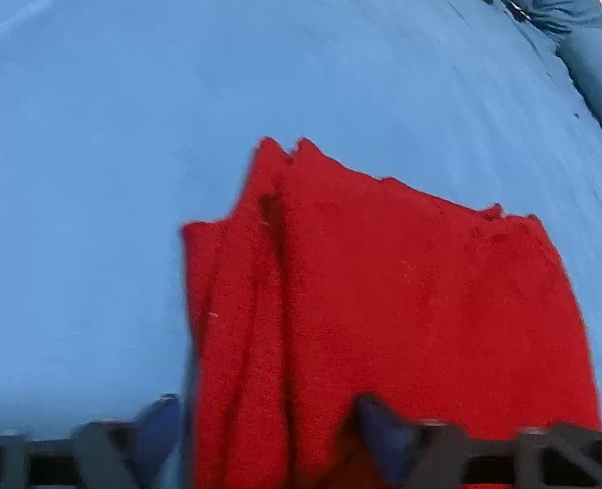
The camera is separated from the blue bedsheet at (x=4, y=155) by 6.2 inches.
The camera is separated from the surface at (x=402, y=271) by 7.3 inches.
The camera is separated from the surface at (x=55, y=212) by 6.2 inches.
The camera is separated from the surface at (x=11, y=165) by 6.2 inches.
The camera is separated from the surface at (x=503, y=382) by 7.0 inches.
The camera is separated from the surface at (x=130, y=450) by 3.5 inches.
